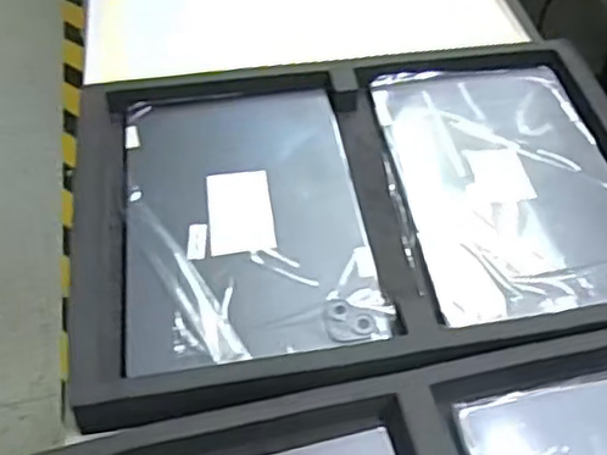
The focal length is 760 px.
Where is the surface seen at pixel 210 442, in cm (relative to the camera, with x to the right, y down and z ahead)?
(-5.5, 12.7, 46.2)

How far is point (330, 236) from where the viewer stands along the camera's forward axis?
21.40 inches

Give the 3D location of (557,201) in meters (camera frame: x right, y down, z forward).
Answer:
(0.193, -0.019, 0.567)

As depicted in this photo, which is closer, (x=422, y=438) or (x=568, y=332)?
(x=422, y=438)

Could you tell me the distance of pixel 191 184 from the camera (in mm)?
569

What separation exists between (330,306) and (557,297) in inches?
6.07

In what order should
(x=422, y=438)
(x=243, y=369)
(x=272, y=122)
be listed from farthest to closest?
(x=272, y=122) → (x=243, y=369) → (x=422, y=438)

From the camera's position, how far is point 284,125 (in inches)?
24.16

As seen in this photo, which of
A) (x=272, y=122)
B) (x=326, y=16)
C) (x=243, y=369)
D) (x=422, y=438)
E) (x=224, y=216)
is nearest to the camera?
(x=422, y=438)

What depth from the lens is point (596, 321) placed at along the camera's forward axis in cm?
49.9

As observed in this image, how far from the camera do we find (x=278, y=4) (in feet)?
2.587

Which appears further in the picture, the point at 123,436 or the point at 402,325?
the point at 402,325

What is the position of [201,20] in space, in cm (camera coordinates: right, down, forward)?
(-10.1, -20.7, 75.5)

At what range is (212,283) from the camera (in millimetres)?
514

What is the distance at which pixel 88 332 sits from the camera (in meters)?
0.475

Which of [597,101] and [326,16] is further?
[326,16]

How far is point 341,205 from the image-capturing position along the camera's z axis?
56.2 centimetres

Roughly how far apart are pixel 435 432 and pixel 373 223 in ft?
0.543

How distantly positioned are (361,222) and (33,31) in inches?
52.02

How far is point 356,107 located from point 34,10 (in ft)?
4.132

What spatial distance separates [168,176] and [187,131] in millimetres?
48

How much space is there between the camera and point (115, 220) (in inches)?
22.06

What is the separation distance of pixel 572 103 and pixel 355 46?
0.236 m
